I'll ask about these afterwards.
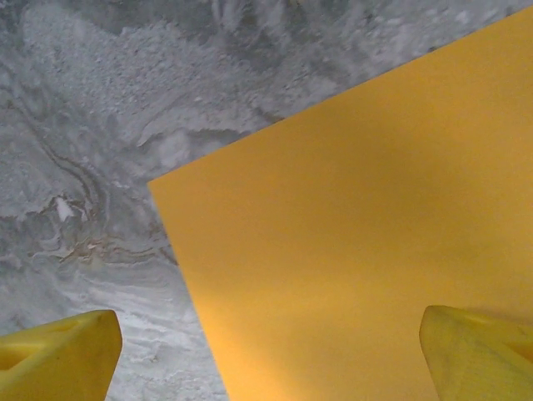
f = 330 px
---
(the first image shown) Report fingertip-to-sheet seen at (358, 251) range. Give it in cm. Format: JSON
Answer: {"answer_cm": 4.9}
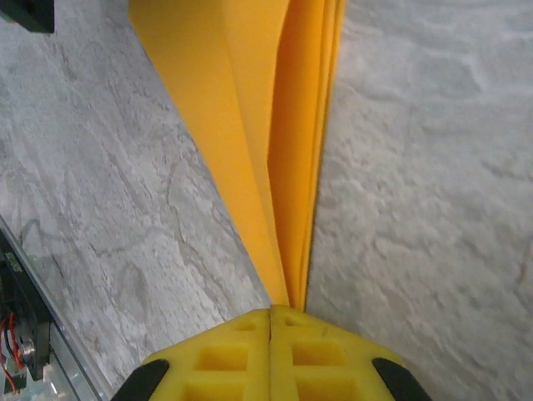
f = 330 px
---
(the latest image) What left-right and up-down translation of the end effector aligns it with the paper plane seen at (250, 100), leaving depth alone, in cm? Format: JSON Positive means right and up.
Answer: {"right_cm": -0.6, "up_cm": 5.9}
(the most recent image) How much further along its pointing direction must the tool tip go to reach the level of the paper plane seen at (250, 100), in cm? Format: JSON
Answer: {"answer_cm": 2.2}
